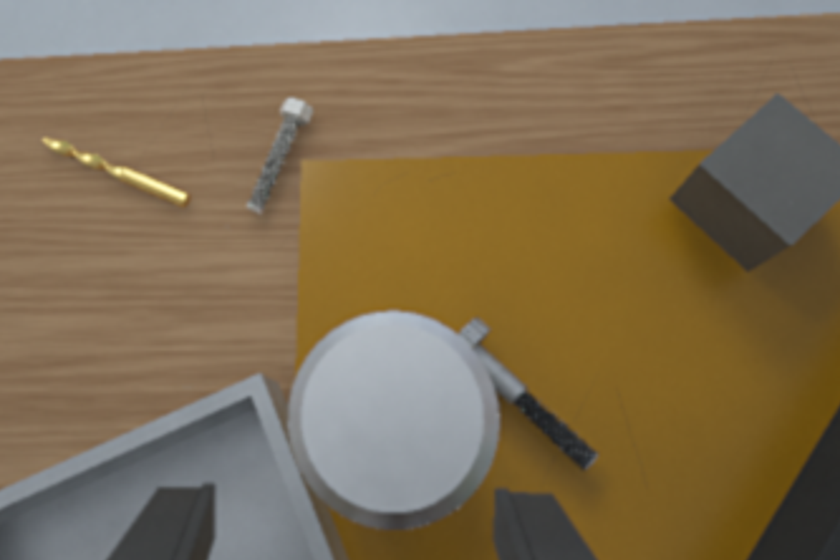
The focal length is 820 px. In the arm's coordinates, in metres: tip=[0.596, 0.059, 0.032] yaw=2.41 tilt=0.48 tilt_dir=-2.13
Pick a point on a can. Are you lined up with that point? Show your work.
Can: pixel (394, 420)
Spot straight below the gripper: (379, 497)
Error right in the picture ≈ 0.004 m
Error up in the picture ≈ 0.018 m
Picture right, in the arm's axes = (cos(yaw), sin(yaw)) = (cos(2.41), sin(2.41)) = (-0.744, 0.668)
Picture up, in the arm's axes = (-sin(yaw), cos(yaw)) = (-0.668, -0.744)
Move = error right * picture right + error up * picture up = 0.004 * (-0.744, 0.668) + 0.018 * (-0.668, -0.744) = (-0.015, -0.011) m
Goal = tip + move = (0.596, 0.059) + (-0.015, -0.011) = (0.581, 0.048) m
Distance to move = sqrt((-0.015)^2 + (-0.011)^2) = 0.019 m
Lined up (within 0.02 m)? 0.019 < 0.02, so yes
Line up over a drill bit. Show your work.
Drill bit: pixel (122, 175)
Spot straight below the gripper: (379, 497)
Error right in the picture ≈ -0.125 m
Error up in the picture ≈ 0.131 m
Picture right, in the arm's axes = (cos(yaw), sin(yaw)) = (cos(2.41), sin(2.41)) = (-0.744, 0.668)
Picture up, in the arm's axes = (-sin(yaw), cos(yaw)) = (-0.668, -0.744)
Move = error right * picture right + error up * picture up = -0.125 * (-0.744, 0.668) + 0.131 * (-0.668, -0.744) = (0.005, -0.181) m
Goal = tip + move = (0.596, 0.059) + (0.005, -0.181) = (0.601, -0.122) m
Distance to move = sqrt(0.005^2 + (-0.181)^2) = 0.181 m
Lined up to begin with (within 0.02 m)? 0.181 >= 0.02, so no
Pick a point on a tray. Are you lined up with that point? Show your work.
Tray: pixel (61, 541)
Spot straight below the gripper: (379, 497)
Error right in the picture ≈ -0.134 m
Error up in the picture ≈ -0.023 m
Picture right, in the arm's axes = (cos(yaw), sin(yaw)) = (cos(2.41), sin(2.41)) = (-0.744, 0.668)
Picture up, in the arm's axes = (-sin(yaw), cos(yaw)) = (-0.668, -0.744)
Move = error right * picture right + error up * picture up = -0.134 * (-0.744, 0.668) + (-0.023) * (-0.668, -0.744) = (0.115, -0.072) m
Goal = tip + move = (0.596, 0.059) + (0.115, -0.072) = (0.711, -0.013) m
Distance to move = sqrt(0.115^2 + (-0.072)^2) = 0.136 m
Lined up (within 0.02 m)? 0.136 >= 0.02, so no
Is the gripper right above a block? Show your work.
Block: pixel (768, 182)
Spot straight below the gripper: (379, 497)
Error right in the picture ≈ 0.138 m
Error up in the picture ≈ 0.109 m
Picture right, in the arm's axes = (cos(yaw), sin(yaw)) = (cos(2.41), sin(2.41)) = (-0.744, 0.668)
Picture up, in the arm's axes = (-sin(yaw), cos(yaw)) = (-0.668, -0.744)
Move = error right * picture right + error up * picture up = 0.138 * (-0.744, 0.668) + 0.109 * (-0.668, -0.744) = (-0.175, 0.011) m
Goal = tip + move = (0.596, 0.059) + (-0.175, 0.011) = (0.421, 0.070) m
Distance to move = sqrt((-0.175)^2 + 0.011^2) = 0.175 m
Lined up (within 0.02 m)? 0.175 >= 0.02, so no
